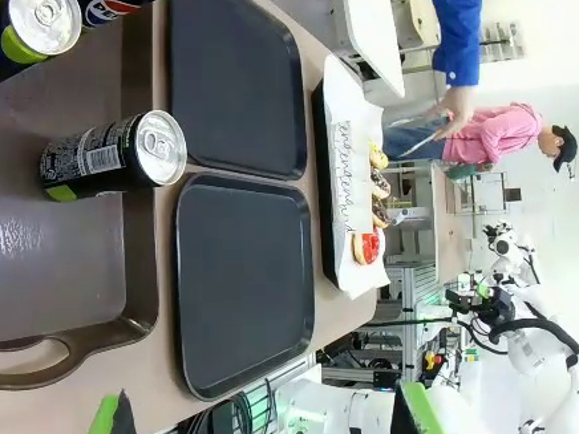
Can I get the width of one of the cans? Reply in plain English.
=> Something like 0.047m.
